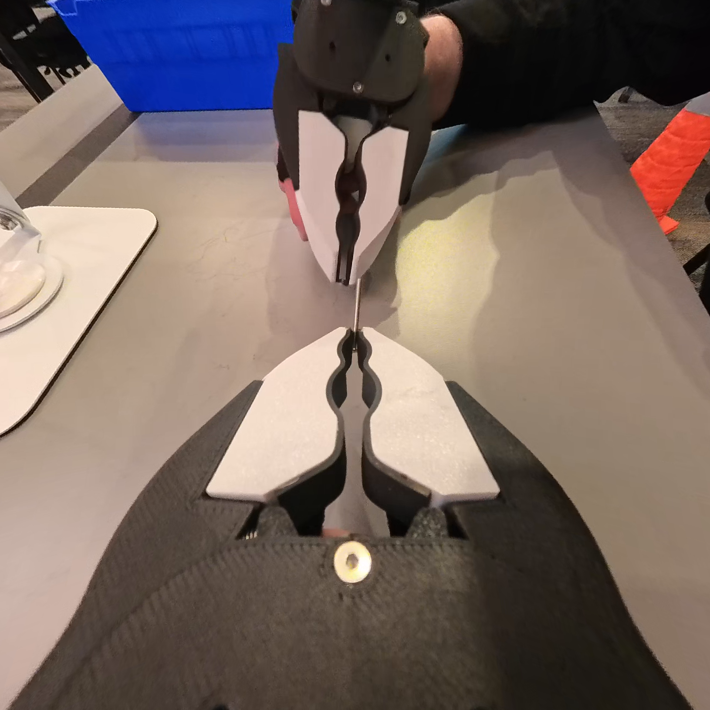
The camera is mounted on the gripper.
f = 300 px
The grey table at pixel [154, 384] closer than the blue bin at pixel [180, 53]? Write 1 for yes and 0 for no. 1
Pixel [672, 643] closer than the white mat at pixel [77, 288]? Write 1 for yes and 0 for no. 1
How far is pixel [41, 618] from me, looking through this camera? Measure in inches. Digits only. 5.5
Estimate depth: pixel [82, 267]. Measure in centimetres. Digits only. 25.4
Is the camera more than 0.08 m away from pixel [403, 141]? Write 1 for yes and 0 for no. 1
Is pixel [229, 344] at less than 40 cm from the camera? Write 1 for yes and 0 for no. 1
